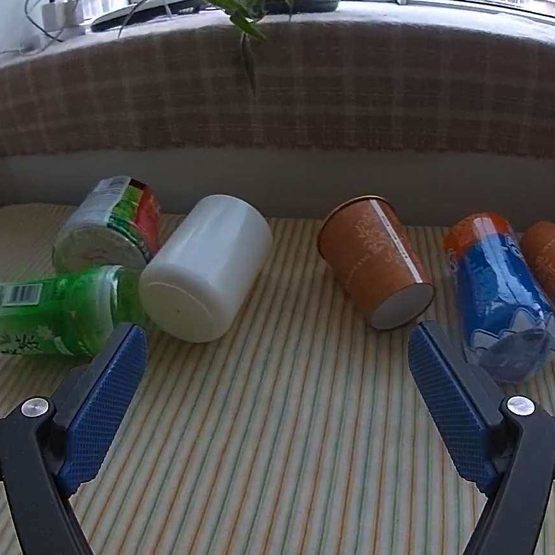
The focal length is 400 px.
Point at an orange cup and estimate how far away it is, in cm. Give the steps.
Position in the image: (365, 246)
Opposite edges: (342, 285), (408, 240)
Span in pixels = sqrt((408 - 342)^2 + (285 - 240)^2) = 80 px
True span: about 5.8 cm
Distance from the camera = focal length * true span / span in pixels = 400 * 5.8 / 80 = 29.0 cm
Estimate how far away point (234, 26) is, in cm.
35.8
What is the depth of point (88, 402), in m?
0.074
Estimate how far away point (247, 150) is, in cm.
42.9
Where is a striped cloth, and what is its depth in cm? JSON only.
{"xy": [357, 75], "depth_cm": 36.0}
